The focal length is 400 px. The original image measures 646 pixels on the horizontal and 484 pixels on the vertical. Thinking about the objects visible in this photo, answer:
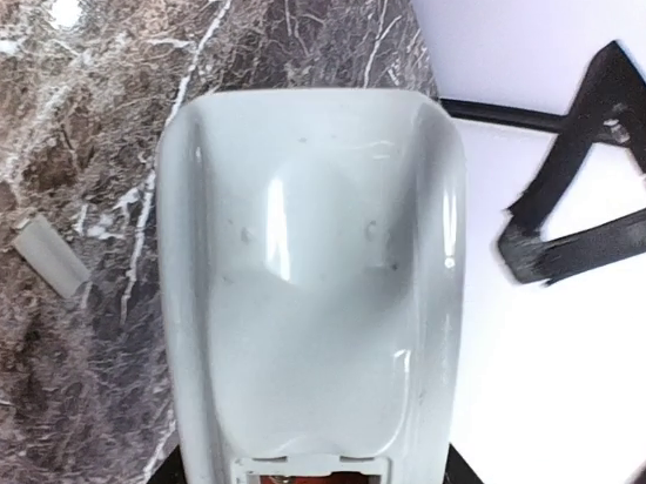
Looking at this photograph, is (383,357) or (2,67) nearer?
(383,357)

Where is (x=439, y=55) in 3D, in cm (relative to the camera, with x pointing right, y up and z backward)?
(21.6, 34.0, -66.4)

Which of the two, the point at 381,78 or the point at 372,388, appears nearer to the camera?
the point at 372,388

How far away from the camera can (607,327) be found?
21.29 inches

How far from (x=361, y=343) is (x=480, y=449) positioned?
631mm

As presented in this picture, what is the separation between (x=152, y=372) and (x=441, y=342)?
0.918ft

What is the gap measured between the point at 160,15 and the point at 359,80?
27.7cm

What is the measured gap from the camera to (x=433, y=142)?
0.061 metres

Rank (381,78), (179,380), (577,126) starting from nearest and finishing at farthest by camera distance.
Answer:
(179,380) → (577,126) → (381,78)

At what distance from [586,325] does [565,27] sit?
18.80 inches

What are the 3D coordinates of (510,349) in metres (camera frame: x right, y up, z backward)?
(0.306, -0.176, -0.594)

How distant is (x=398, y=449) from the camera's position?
0.064 meters

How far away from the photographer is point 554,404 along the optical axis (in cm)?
53.3

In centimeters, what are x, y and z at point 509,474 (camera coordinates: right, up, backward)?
(29.5, -36.6, -51.7)

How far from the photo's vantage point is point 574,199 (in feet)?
2.094

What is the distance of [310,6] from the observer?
336mm

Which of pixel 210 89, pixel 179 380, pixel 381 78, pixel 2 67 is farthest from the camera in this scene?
pixel 381 78

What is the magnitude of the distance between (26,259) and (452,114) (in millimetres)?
786

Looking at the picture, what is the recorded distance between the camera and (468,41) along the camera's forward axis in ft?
1.980

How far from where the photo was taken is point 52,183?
187 mm

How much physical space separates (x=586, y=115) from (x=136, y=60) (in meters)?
0.235

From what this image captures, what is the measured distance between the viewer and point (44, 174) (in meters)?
0.181

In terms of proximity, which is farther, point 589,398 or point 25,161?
point 589,398
